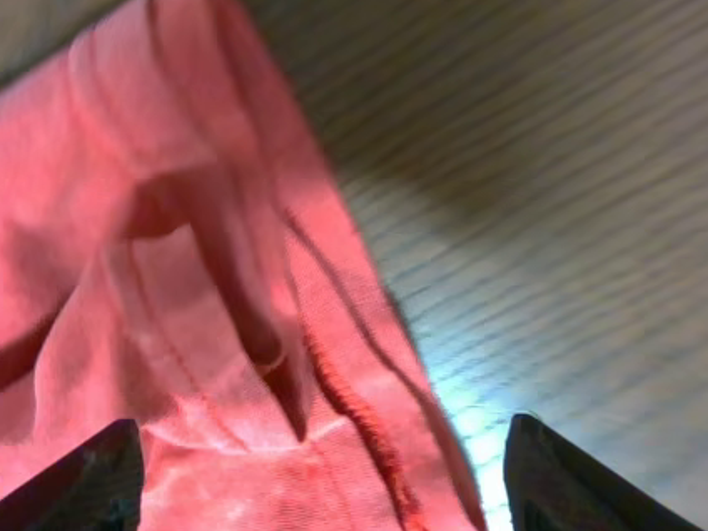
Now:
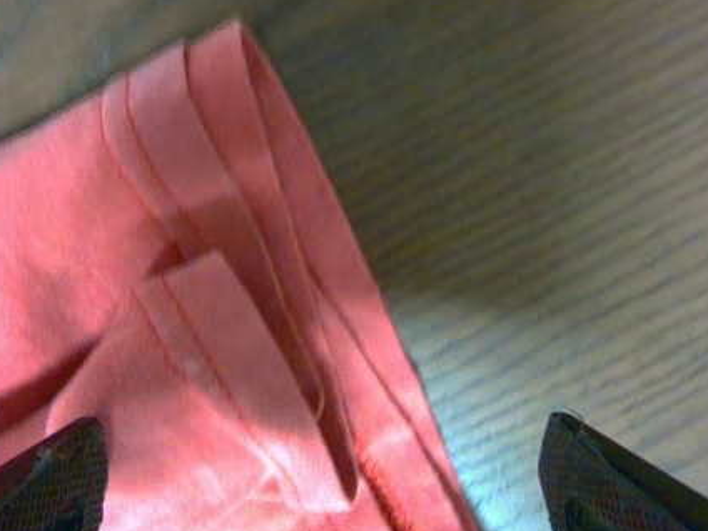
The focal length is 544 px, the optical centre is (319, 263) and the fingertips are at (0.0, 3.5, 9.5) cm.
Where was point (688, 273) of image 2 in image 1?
[698, 160]
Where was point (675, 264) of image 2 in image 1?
[684, 151]
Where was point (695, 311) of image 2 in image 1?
[704, 199]
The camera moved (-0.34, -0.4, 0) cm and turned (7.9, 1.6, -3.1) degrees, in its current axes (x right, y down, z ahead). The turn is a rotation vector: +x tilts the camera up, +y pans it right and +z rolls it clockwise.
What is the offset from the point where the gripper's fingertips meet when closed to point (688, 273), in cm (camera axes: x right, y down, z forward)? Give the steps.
Match in image 1: (698, 160)
Lens distortion: small, but the point shifts too little to triangulate reliably
Depth by eye ≈ 12.3 cm
Right of the camera ≈ 8.5 cm
Down from the camera ≈ 0.2 cm
Offset = (right, down, depth) - fingertips = (8.5, 0.2, 12.3) - (0.0, 3.5, 9.5) = (8.5, -3.3, 2.8) cm
Between the fingers? no
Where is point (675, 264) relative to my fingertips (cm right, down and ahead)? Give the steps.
Match in image 1: (684, 151)
Lens distortion: small, but the point shifts too little to triangulate reliably
Depth by eye ≈ 12.3 cm
Right of the camera ≈ 8.2 cm
Down from the camera ≈ 0.0 cm
Offset = (right, down, depth) - fingertips = (8.2, 0.0, 12.3) - (0.0, 3.5, 9.5) = (8.2, -3.5, 2.8) cm
Between the fingers? no
